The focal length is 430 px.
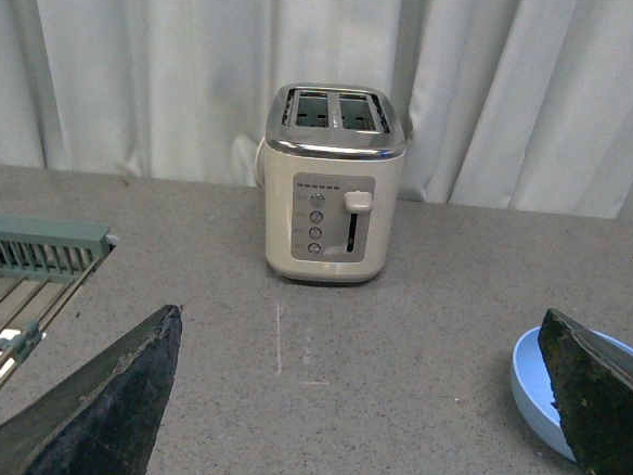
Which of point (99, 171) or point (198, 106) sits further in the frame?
point (99, 171)

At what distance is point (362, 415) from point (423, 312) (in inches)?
6.40

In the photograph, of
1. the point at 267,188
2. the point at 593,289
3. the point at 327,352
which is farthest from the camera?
the point at 593,289

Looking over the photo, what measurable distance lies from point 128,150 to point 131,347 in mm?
748

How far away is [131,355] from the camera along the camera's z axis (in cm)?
7.8

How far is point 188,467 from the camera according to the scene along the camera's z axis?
333 mm

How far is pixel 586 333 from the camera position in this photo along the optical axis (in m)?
0.09

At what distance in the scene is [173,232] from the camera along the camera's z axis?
2.024 feet

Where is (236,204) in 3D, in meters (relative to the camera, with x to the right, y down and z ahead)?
(-0.127, -0.053, 0.693)

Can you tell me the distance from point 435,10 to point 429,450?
0.52 m

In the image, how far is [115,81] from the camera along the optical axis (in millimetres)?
678

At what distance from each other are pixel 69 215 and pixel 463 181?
0.62 m

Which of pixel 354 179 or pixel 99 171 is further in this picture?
pixel 99 171

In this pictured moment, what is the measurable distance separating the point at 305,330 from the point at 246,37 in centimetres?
43.8

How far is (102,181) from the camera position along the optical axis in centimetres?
74.4

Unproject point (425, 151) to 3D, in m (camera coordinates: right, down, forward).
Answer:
(0.169, -0.133, 0.670)

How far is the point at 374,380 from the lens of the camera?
0.42 m

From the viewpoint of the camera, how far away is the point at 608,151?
26.21 inches

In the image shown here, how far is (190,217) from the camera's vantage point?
25.74 inches

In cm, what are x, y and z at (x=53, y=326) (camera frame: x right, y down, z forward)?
(-27.9, 9.5, 45.4)

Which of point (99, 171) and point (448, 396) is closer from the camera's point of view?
point (448, 396)

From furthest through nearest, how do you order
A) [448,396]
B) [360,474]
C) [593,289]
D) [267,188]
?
[593,289]
[267,188]
[448,396]
[360,474]

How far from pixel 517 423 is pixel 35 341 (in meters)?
0.50
